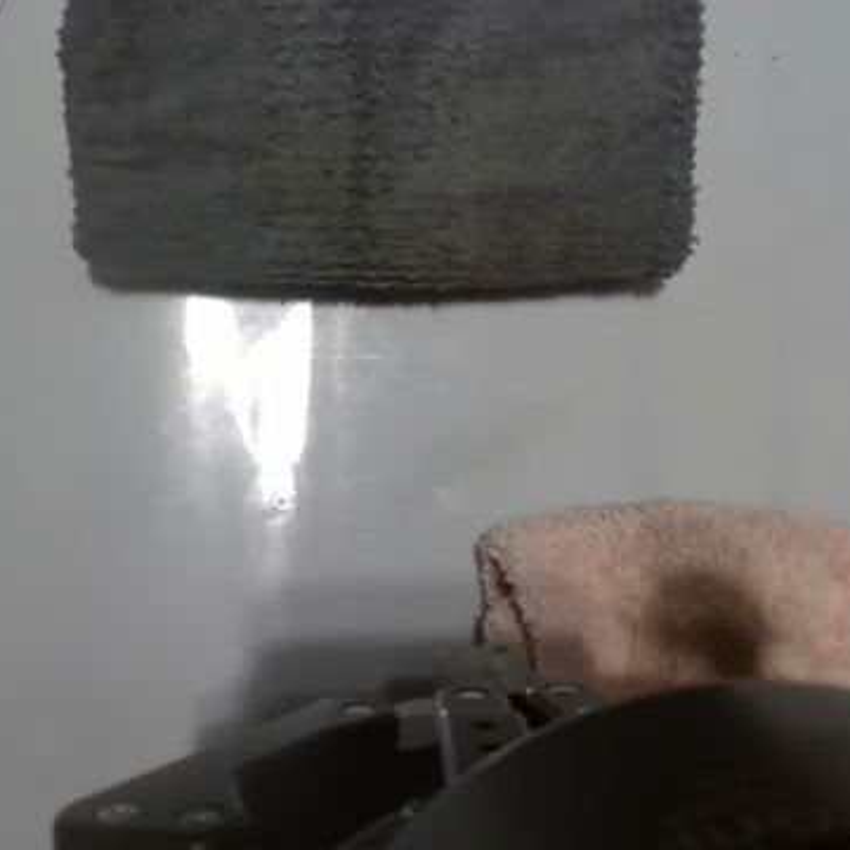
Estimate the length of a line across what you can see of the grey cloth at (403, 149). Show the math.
True size ≈ 18.3 cm
Edges: (72, 149), (692, 149)
Size in pixels = 692 - 72 = 620 px
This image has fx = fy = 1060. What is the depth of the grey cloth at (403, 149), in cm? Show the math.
Depth = focal length × true size / size in pixels = 1060 × 18.3 / 620 = 31.3 cm
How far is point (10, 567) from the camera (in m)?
0.350
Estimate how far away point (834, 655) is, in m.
0.312
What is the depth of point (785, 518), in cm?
32.6
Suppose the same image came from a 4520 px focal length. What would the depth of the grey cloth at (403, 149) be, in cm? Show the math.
Depth = focal length × true size / size in pixels = 4520 × 18.3 / 620 = 133.4 cm
